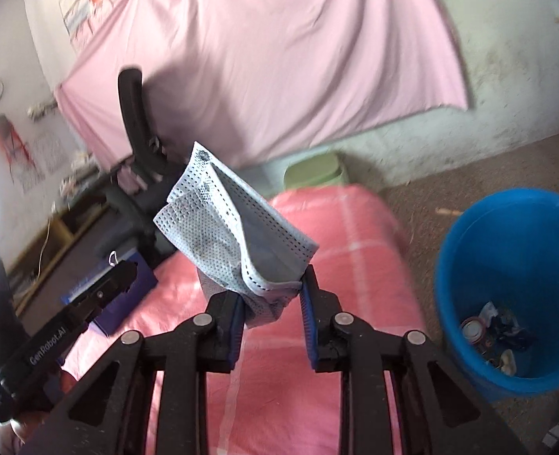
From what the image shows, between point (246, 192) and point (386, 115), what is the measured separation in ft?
3.161

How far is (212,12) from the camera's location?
0.630m

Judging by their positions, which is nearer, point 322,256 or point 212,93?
point 322,256

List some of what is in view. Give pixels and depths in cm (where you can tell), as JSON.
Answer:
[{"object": "blue bucket", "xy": [519, 239]}, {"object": "bed", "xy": [275, 389], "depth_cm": 14.4}, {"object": "crumpled blue perforated face mask", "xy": [233, 223], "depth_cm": 8.8}]

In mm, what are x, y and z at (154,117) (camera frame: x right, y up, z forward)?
(-583, 510, 929)

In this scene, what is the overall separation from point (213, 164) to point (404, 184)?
45.35 inches

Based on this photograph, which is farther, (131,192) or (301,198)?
(131,192)

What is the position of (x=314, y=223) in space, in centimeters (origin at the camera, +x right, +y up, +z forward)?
(4.2, 0.5, 28.6)

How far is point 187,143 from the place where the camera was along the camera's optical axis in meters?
1.007

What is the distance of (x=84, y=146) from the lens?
1.031 m

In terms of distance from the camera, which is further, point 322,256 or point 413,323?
point 322,256

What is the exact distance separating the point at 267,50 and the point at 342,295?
0.905 meters

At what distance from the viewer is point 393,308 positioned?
16.6 cm

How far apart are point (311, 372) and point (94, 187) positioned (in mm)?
766

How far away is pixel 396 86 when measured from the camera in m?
0.735

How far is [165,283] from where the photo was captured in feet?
1.098

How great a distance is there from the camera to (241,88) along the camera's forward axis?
0.835 metres

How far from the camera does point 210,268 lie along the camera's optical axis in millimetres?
90
